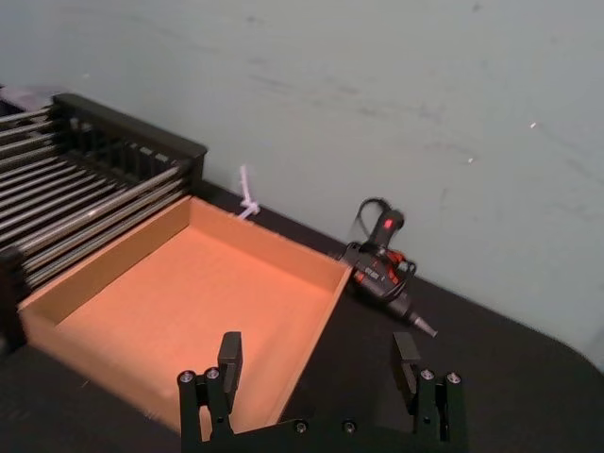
Determine whether the surface at (58, 168) or the surface at (433, 344) is closer to the camera.
Answer: the surface at (433, 344)
For this image, determine the depth of the surface at (568, 396). [m]
Answer: 0.349 m
How far away from the viewer does the surface at (199, 252) sit? [m]
Answer: 0.400 m
please estimate depth for the surface at (420, 157)
[m]
Answer: 0.400 m
Which is nearer to the camera, would you say: the surface at (512, 331) or the surface at (256, 204)?
Answer: the surface at (512, 331)
How distant is the surface at (433, 344) from the surface at (256, 204)? [m]
Answer: 0.269 m
